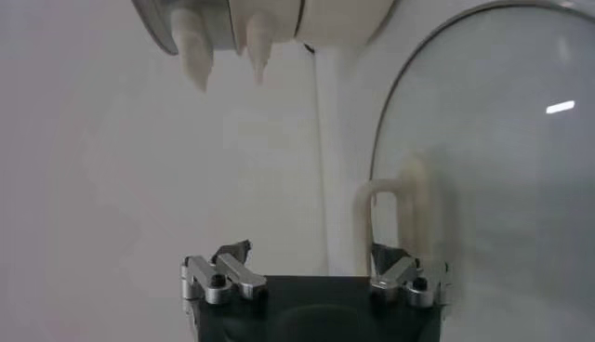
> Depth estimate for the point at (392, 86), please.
The point at (392, 86) sits about 300 mm away.
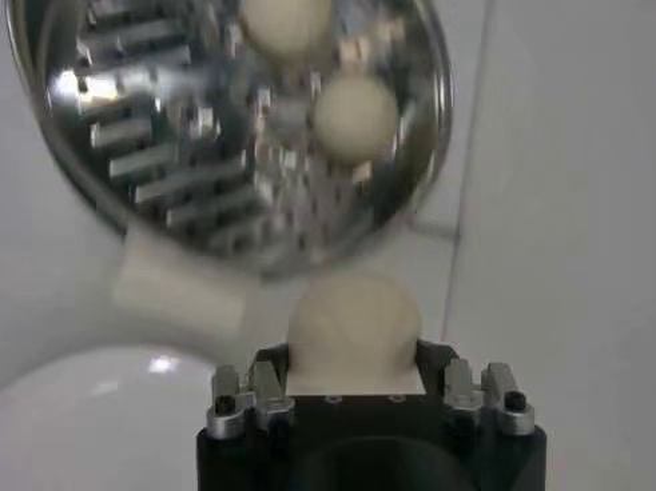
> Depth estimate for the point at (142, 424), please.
The point at (142, 424) sits about 425 mm away.
